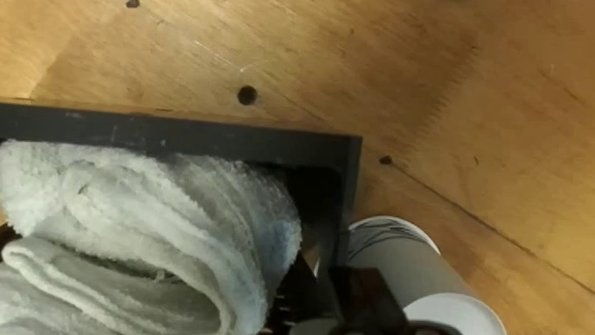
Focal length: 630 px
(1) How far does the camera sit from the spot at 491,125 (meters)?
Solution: 0.335 m from the camera.
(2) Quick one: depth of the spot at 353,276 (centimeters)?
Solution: Depth: 16.0 cm.
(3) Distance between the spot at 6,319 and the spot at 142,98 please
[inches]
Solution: They're about 6.1 in apart.
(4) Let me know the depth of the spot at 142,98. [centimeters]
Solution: I'd say 31.0 cm.
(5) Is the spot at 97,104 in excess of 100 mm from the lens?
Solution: yep
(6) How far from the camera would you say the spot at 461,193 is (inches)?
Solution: Approximately 13.3 in.
